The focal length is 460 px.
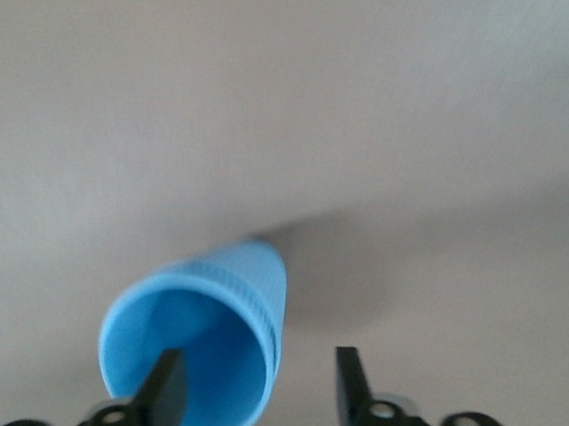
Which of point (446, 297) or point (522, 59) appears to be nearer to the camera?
point (522, 59)

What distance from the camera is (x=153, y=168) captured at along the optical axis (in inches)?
12.98

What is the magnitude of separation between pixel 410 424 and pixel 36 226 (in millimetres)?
329

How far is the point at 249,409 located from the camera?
0.20 metres

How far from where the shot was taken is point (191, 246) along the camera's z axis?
33.7 centimetres

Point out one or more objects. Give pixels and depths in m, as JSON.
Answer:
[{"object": "cup", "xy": [208, 323], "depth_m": 0.287}]

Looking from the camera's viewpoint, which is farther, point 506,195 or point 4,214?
point 4,214

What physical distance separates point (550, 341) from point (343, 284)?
14.2 centimetres

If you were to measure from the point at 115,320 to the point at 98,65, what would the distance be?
194mm

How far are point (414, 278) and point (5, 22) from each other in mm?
340

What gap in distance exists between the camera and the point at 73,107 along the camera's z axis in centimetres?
33.0

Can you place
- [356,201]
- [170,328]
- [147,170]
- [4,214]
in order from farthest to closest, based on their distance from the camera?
[4,214], [147,170], [356,201], [170,328]

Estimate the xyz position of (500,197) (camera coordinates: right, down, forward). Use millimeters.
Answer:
(139, -10, 294)

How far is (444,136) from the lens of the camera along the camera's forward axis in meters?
0.29

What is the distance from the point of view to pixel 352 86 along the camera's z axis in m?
0.30

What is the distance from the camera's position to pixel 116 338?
0.22 metres

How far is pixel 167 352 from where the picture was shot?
0.505ft

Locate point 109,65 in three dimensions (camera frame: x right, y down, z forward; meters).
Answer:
(-0.122, -0.103, 0.320)
